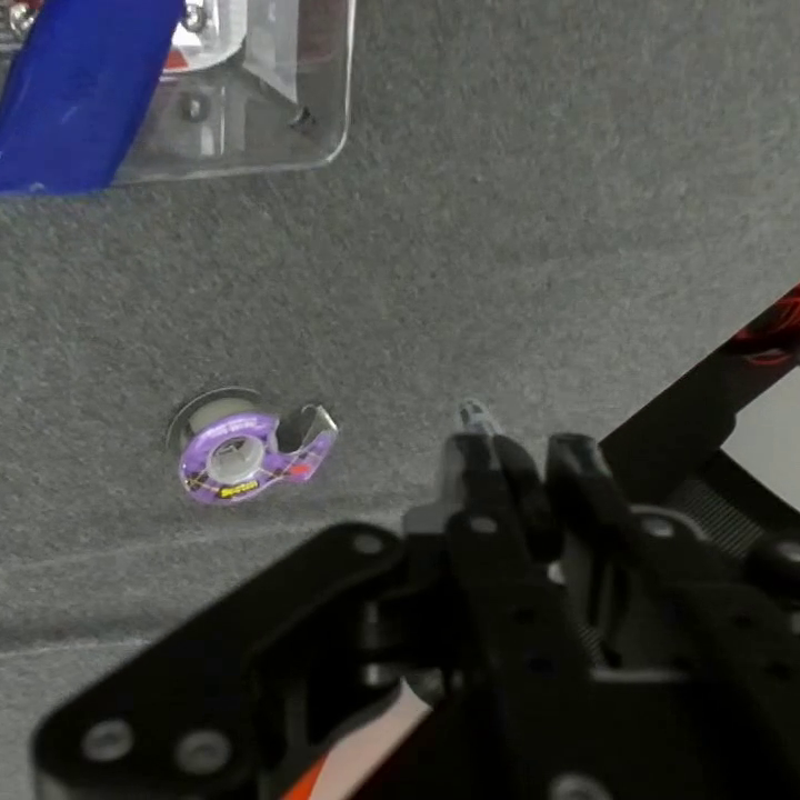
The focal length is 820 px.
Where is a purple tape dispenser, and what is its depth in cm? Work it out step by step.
Location: (246, 448)
Opposite edges: (179, 461), (329, 414)
Span in pixels = sqrt((329 - 179)**2 + (461 - 414)**2) = 157 px
True span ~ 8.3 cm
Distance from the camera = focal length * true span / span in pixels = 820 * 8.3 / 157 = 43.4 cm
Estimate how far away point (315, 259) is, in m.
0.382
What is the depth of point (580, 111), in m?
0.399
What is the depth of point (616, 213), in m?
0.451
